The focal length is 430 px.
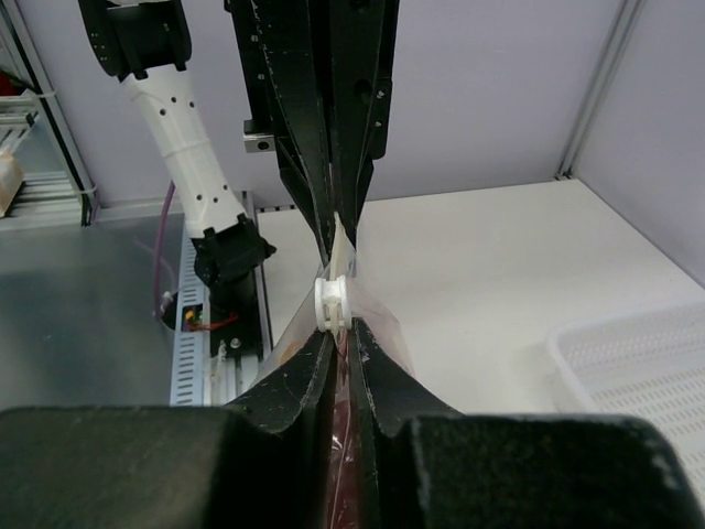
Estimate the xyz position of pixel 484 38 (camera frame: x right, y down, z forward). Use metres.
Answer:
(0.237, -0.414, 0.770)

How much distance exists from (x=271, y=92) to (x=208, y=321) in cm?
47.9

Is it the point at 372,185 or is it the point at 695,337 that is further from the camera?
the point at 372,185

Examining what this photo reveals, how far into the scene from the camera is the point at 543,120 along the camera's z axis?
0.915 metres

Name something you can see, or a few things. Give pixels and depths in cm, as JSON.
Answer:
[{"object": "white slider", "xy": [334, 303], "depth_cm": 13.2}]

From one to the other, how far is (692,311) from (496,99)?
523mm

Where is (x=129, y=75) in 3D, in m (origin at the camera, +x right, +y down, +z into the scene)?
(-0.237, -0.205, 0.454)

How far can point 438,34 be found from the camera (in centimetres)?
75.0

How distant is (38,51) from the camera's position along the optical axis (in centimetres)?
63.1

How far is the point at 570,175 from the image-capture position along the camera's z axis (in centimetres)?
100.5

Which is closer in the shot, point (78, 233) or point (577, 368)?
point (577, 368)

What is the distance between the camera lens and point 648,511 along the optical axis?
3.0 cm

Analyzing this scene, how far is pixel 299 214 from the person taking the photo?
0.824 meters

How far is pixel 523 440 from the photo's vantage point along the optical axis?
1.29 inches

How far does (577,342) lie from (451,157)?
1.728 ft

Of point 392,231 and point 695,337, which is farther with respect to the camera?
point 392,231

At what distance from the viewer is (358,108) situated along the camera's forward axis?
0.184 m

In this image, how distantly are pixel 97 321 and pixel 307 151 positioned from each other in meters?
0.569
